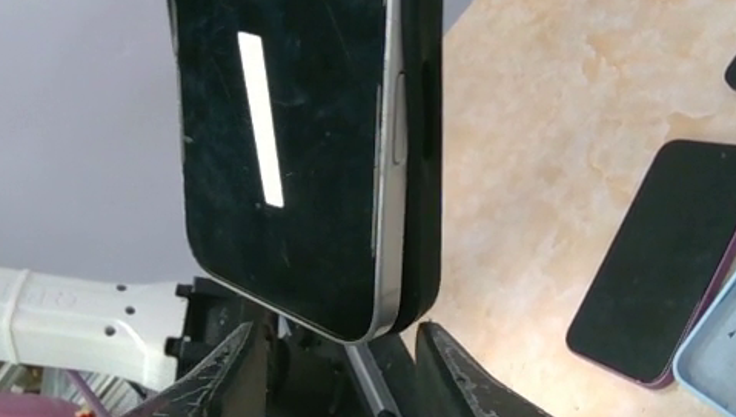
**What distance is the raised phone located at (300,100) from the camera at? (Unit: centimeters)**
13.7cm

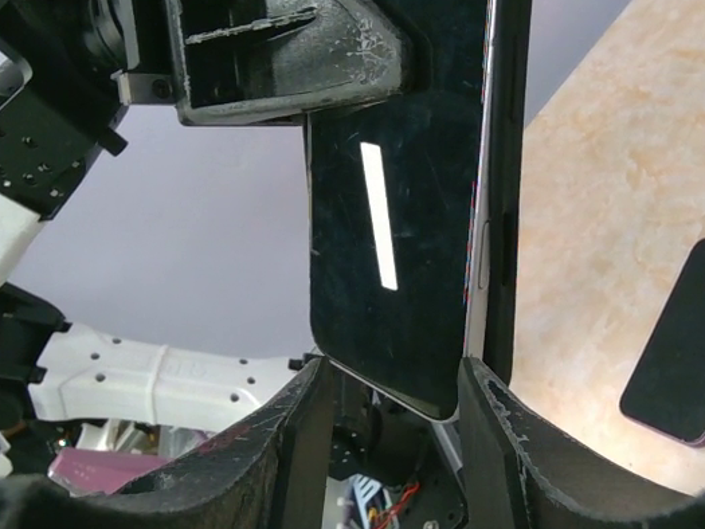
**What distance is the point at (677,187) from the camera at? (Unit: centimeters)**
46.0cm

